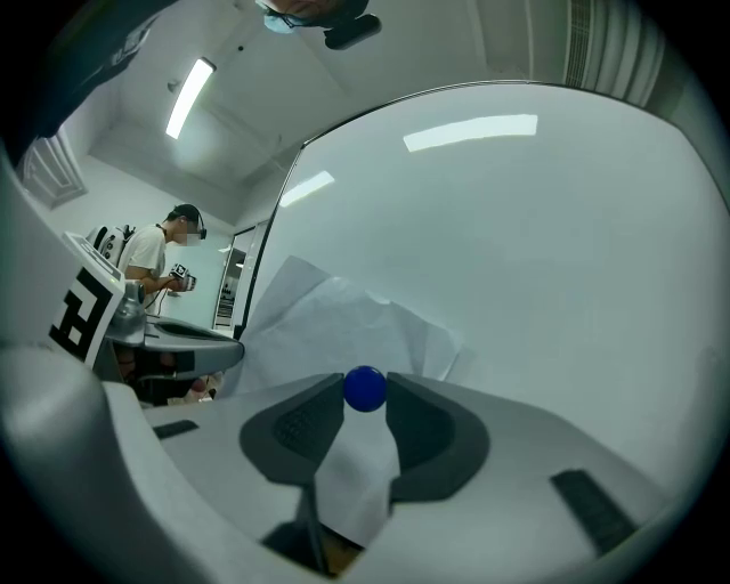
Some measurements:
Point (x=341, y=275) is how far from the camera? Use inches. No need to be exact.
9 in

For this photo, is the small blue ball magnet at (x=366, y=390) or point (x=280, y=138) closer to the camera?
The small blue ball magnet at (x=366, y=390)

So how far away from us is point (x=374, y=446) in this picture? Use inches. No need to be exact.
6 in

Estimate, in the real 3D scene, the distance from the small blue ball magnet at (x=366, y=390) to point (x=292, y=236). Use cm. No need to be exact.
31 cm

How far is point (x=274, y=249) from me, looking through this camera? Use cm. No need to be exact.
35 cm

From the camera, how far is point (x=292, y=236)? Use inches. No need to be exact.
13 in

